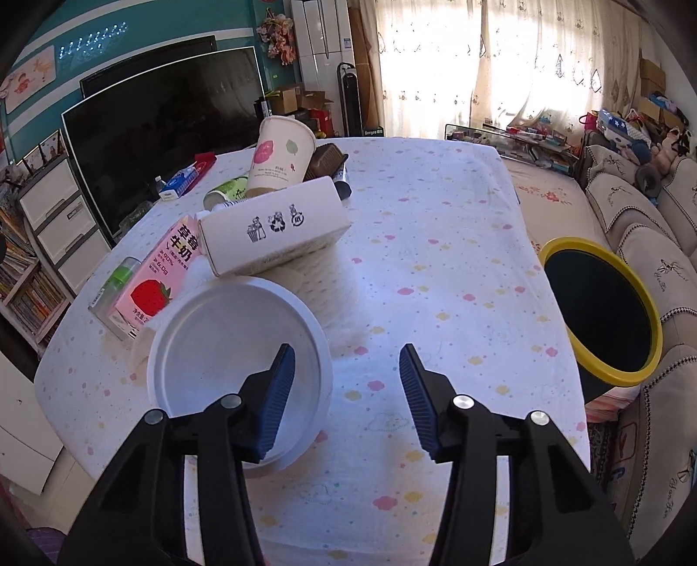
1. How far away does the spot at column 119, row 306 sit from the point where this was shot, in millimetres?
142 millimetres
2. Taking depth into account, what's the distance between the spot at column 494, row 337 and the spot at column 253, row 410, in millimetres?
157 millimetres
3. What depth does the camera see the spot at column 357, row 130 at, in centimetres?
221.6 centimetres
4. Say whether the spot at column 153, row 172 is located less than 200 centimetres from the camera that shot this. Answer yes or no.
Yes
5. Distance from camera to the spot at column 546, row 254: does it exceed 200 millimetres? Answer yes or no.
Yes
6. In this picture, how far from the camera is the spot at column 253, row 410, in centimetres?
7.2 centimetres
